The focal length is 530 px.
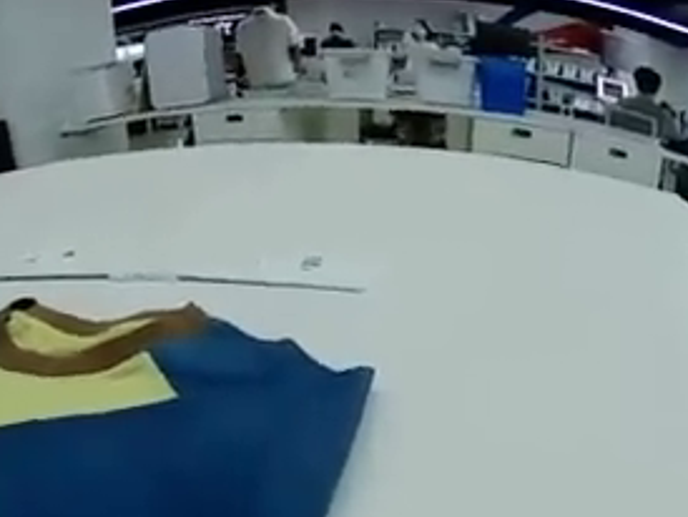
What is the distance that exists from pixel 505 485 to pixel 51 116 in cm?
297.6

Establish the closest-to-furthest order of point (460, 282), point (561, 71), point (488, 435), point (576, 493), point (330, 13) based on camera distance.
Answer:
1. point (576, 493)
2. point (488, 435)
3. point (460, 282)
4. point (561, 71)
5. point (330, 13)

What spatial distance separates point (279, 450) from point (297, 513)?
0.092 feet

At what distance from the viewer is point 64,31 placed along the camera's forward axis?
255.9cm

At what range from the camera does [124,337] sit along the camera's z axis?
247 mm

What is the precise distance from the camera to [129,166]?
0.804 meters

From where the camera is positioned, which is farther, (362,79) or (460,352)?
(362,79)

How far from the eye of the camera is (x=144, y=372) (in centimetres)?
21.9

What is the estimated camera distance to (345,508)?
0.500 feet

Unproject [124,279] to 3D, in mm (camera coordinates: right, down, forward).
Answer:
(-148, 9, 341)

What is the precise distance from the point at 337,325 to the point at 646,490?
0.168m

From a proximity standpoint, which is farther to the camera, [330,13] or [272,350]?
[330,13]

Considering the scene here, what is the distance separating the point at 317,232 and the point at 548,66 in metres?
5.860

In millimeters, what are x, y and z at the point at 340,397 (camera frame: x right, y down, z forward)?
(-1, 53, 198)

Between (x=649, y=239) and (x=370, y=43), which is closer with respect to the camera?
(x=649, y=239)

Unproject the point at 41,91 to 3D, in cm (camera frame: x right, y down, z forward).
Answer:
(-151.6, -102.5, 243.9)

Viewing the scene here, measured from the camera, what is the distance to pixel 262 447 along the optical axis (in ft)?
0.535

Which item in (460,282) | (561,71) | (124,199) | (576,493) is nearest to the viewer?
(576,493)

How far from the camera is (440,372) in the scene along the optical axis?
23.2 cm

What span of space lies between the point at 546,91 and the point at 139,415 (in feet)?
20.218

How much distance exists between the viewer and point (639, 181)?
6.483 feet

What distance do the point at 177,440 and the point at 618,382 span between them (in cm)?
20.4

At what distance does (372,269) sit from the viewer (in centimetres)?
34.7
